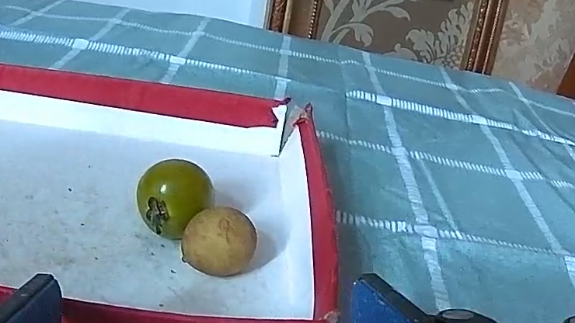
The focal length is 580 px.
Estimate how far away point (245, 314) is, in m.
0.22
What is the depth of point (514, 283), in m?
0.26
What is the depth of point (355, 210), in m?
0.31
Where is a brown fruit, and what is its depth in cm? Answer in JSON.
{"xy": [219, 239], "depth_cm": 22.9}
